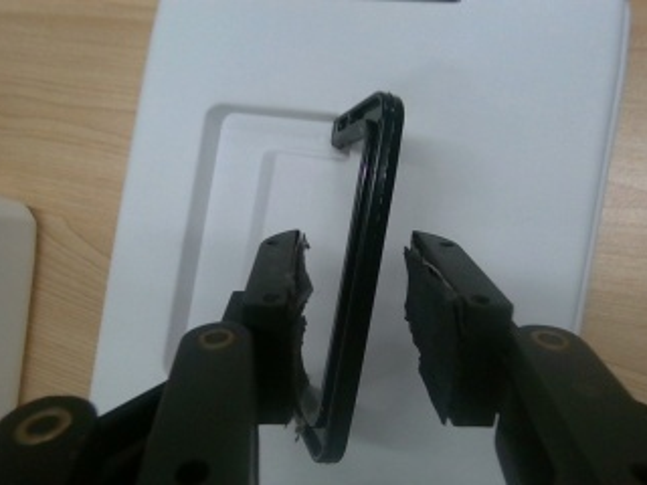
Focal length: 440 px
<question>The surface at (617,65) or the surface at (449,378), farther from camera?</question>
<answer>surface at (617,65)</answer>
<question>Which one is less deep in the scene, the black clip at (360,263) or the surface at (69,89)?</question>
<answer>black clip at (360,263)</answer>
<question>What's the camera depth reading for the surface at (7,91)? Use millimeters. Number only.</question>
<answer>226</answer>
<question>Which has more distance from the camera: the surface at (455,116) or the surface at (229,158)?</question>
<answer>surface at (229,158)</answer>
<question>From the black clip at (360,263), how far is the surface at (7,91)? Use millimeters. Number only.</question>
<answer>222</answer>
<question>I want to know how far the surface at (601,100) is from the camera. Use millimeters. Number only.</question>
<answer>138</answer>
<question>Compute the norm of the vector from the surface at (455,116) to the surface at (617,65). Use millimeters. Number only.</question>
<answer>51</answer>
